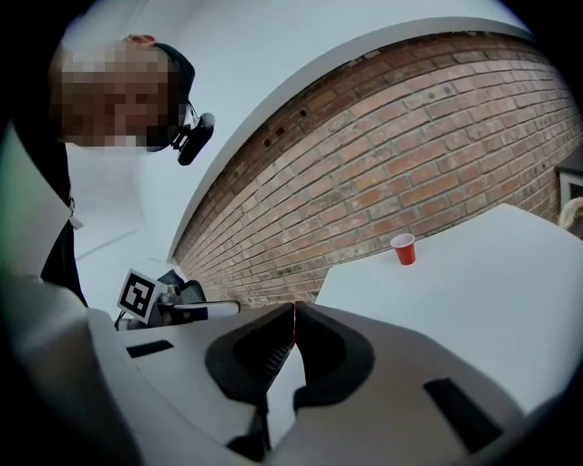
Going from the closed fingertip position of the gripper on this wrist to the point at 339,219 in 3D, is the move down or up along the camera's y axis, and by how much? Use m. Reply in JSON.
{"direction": "up", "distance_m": 0.112}

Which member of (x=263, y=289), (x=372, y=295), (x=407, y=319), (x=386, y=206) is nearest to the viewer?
(x=407, y=319)

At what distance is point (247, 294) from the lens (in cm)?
110.3

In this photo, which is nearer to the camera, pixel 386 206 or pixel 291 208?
pixel 386 206

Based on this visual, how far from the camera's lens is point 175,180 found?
76.5 centimetres

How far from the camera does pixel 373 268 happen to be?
459mm

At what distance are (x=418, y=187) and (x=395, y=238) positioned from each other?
0.21m

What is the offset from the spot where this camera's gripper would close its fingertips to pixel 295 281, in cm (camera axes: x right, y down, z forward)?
(2.1, 23.1, 68.2)

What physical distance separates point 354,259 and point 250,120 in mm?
728

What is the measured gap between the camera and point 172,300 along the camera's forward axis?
16.9 centimetres

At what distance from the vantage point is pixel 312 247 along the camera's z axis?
65.4cm

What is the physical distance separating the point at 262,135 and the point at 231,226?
58.0 centimetres

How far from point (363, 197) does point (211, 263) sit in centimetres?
135.4

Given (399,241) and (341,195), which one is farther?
(341,195)

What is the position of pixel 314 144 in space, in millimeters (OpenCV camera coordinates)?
(85, -355, 483)

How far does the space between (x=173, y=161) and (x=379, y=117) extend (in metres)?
1.19

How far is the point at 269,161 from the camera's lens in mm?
591

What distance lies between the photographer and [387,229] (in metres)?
0.48

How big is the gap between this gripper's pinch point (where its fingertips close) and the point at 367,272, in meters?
0.46

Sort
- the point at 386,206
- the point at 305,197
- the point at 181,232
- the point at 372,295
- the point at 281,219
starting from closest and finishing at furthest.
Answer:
1. the point at 372,295
2. the point at 386,206
3. the point at 305,197
4. the point at 281,219
5. the point at 181,232

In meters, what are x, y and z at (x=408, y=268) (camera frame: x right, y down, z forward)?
(0.360, 0.110, 0.349)

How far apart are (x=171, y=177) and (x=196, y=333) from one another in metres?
1.21

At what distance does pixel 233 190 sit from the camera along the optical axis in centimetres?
74.9

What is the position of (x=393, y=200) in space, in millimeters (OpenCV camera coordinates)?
(368, -123, 436)

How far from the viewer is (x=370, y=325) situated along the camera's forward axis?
64 millimetres

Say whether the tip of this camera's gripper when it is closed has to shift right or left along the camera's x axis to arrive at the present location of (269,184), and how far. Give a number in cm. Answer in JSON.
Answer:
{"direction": "left", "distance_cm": 10.9}

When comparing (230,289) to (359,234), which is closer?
(359,234)
